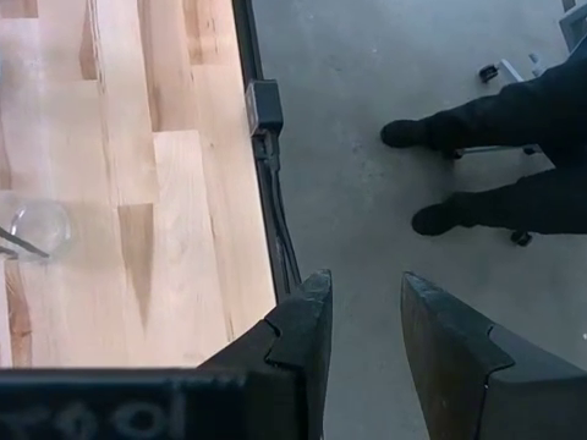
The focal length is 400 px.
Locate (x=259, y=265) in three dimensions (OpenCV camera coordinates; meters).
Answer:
(-0.033, 0.046, 0.407)

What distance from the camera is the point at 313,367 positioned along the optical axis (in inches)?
2.72

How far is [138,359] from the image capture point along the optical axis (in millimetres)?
377

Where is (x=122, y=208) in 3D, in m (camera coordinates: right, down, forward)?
(-0.160, -0.011, 0.394)

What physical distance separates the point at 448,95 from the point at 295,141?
25.71 inches

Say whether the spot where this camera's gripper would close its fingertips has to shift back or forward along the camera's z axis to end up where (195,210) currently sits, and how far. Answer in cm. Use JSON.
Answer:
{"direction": "forward", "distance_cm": 29.7}

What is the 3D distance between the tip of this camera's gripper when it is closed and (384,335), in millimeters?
1274

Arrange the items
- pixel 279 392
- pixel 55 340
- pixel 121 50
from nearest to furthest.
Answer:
pixel 279 392, pixel 55 340, pixel 121 50

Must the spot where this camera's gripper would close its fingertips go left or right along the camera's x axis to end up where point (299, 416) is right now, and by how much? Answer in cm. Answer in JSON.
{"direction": "left", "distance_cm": 2.1}

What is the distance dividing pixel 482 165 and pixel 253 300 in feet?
4.438

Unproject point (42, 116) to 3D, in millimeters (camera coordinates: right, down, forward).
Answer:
(-233, -96, 394)

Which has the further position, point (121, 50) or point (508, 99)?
point (508, 99)

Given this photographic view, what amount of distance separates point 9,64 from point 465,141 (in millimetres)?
1103

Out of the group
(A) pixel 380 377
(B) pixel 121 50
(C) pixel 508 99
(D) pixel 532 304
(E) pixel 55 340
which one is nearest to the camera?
(E) pixel 55 340

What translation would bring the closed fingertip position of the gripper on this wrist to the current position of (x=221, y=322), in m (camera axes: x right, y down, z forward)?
(-0.090, 0.079, 0.286)

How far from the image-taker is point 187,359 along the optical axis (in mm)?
383

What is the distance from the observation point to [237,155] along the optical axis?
0.419 m

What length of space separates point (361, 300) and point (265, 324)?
1.275 metres

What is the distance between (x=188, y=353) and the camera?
38.4 centimetres

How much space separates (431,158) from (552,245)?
60.2 cm

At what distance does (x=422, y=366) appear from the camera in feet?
0.275

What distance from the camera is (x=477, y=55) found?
1.562 m

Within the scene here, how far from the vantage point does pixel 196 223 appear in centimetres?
40.3

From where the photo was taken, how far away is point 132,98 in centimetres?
41.0

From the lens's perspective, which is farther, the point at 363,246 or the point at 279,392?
the point at 363,246

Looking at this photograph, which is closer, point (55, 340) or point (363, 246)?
point (55, 340)

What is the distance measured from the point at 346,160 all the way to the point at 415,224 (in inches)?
12.87
